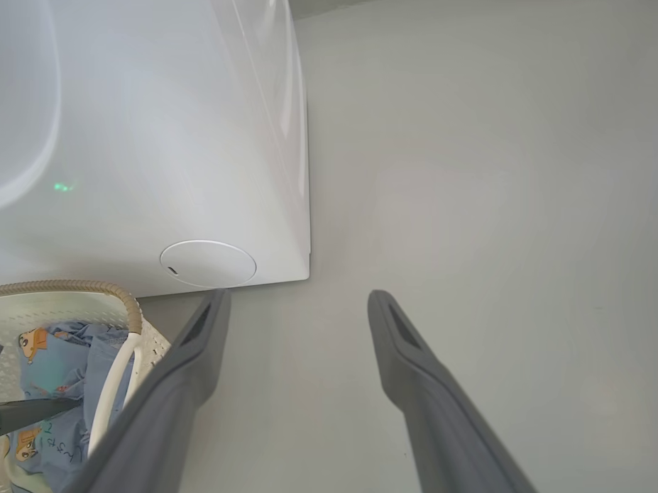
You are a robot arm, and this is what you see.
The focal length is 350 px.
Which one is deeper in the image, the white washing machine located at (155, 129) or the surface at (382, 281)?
surface at (382, 281)
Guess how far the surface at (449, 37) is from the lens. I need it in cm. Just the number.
63.8
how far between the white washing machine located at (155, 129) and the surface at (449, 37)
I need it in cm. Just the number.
60.2
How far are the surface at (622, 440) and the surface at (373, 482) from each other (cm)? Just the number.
20.4
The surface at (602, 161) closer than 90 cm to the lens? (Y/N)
Y.
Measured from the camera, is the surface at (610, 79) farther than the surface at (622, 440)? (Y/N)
Y.
